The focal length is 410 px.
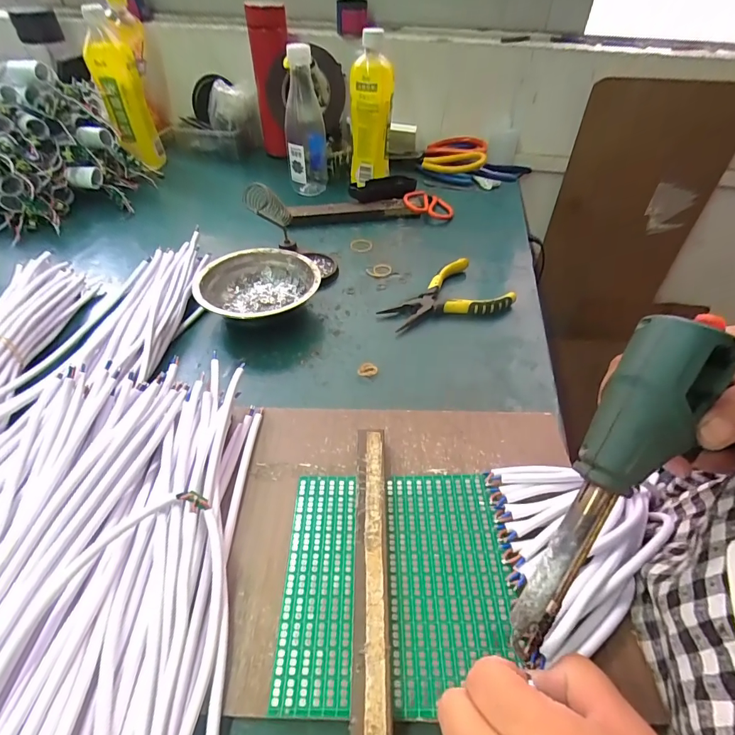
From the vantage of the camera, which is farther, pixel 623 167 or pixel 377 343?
pixel 623 167

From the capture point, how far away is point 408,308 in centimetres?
46.1

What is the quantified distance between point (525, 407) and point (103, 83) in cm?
75.3

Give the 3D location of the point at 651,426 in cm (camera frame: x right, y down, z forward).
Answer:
(12.9, 2.7, 18.8)

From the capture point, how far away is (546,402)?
1.205ft

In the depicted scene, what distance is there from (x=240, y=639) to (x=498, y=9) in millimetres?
753

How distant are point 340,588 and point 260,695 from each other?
2.56 inches

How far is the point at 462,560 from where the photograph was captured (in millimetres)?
264

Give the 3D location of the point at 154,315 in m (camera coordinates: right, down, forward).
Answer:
(-0.209, -0.052, 0.405)

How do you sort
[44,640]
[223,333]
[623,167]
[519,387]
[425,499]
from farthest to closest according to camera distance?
1. [623,167]
2. [223,333]
3. [519,387]
4. [425,499]
5. [44,640]

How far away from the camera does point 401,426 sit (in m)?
0.340

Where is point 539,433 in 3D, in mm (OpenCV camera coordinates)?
(142, 55, 339)

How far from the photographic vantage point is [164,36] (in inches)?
26.80

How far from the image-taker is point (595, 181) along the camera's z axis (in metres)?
0.693

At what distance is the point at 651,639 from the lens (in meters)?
0.233

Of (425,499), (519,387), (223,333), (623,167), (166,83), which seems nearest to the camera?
(425,499)

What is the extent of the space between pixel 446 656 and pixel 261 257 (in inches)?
16.53

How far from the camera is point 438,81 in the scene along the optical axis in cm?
71.7

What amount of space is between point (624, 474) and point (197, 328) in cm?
39.5

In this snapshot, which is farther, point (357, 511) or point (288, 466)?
point (288, 466)

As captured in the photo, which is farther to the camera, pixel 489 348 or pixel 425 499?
pixel 489 348

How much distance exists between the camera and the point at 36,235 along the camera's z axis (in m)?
0.557
